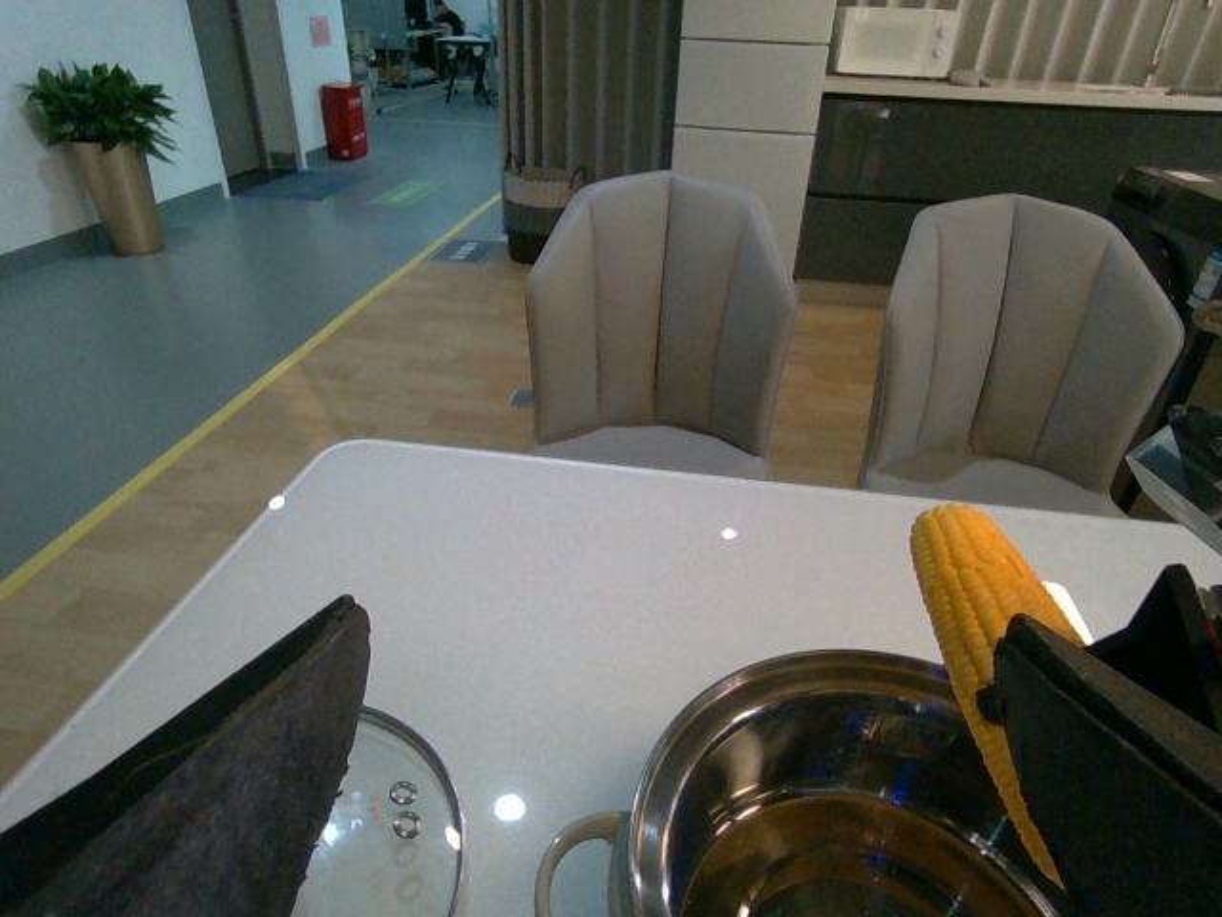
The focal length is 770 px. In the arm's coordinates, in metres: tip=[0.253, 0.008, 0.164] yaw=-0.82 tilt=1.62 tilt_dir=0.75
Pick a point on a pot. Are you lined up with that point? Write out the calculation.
Pot: pixel (842, 767)
Spot straight below the gripper: below the picture
Offset right in the picture ~ 0.123 m
Offset up in the picture ~ 0.202 m
Picture right, in the arm's axes = (cos(yaw), sin(yaw)) = (cos(-0.82), sin(-0.82)) = (0.682, -0.731)
Picture up, in the arm's axes = (-sin(yaw), cos(yaw)) = (0.731, 0.682)
Move = offset right * picture right + offset up * picture up = 0.123 * (0.682, -0.731) + 0.202 * (0.731, 0.682) = (0.232, 0.048) m
New position = tip + move = (0.253, 0.008) + (0.232, 0.048) = (0.485, 0.056) m
Distance to move = sqrt(0.232**2 + 0.048**2) = 0.237 m
Lined up (within 0.02 m)? 0.237 >= 0.02, so no
